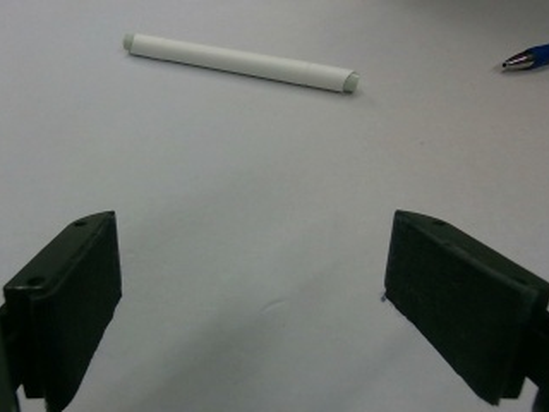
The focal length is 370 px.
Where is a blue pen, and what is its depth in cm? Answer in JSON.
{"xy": [544, 54], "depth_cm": 22.1}
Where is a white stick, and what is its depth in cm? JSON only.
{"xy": [242, 60], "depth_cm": 22.4}
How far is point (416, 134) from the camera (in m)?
0.20
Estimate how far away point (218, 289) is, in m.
0.15
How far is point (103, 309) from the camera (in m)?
0.09
